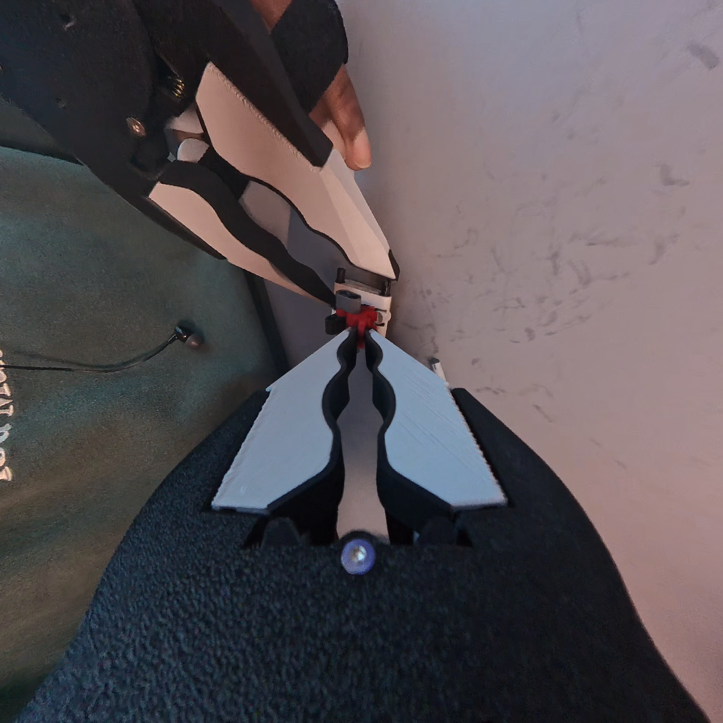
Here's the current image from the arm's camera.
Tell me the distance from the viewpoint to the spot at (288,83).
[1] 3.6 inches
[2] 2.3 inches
[1] 3.6 inches
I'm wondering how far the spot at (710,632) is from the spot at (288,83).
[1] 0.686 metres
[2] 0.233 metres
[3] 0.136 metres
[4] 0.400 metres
[2] 0.233 metres
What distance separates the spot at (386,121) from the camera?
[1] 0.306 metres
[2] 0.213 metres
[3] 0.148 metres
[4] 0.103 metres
[3] 0.148 metres
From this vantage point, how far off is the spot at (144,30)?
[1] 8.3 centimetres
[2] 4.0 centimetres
[1] 8.3 centimetres
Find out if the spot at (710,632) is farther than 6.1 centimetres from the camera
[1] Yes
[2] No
[1] Yes
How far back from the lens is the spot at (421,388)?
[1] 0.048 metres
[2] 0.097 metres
[2] 0.097 metres
